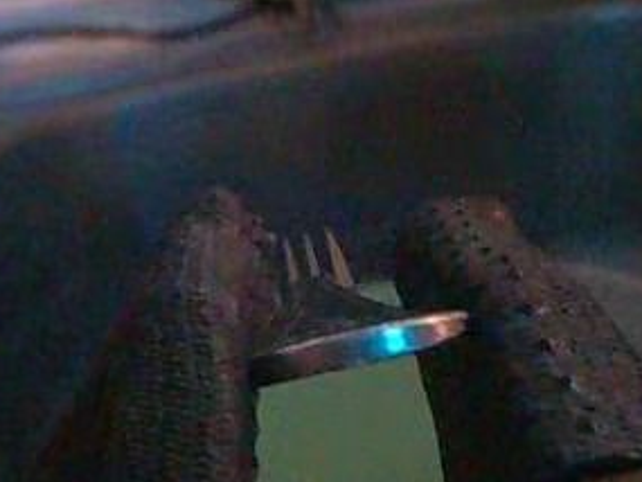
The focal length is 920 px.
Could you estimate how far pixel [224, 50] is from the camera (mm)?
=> 514 mm, roughly.
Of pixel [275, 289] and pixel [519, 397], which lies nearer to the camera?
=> Pretty sure it's pixel [519, 397].
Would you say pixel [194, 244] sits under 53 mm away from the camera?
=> No
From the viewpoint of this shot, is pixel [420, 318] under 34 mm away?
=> No
